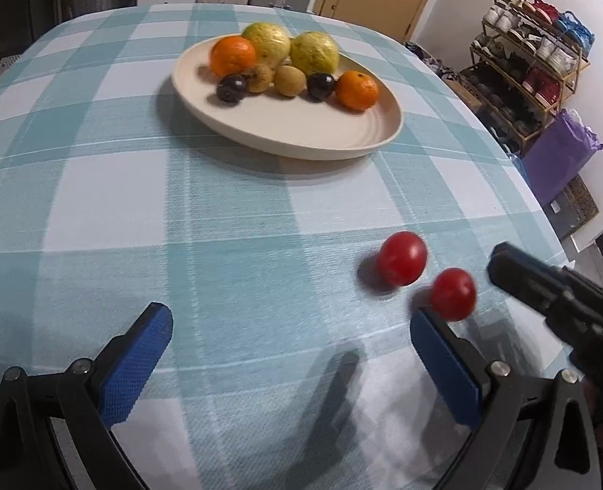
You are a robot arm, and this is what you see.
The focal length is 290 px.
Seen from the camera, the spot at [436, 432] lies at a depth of 0.12 metres.
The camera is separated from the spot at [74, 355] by 0.10 metres.
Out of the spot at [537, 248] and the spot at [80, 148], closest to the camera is the spot at [80, 148].
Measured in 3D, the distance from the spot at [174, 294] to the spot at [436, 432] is 0.16 metres.
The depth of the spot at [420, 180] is 0.22 metres.
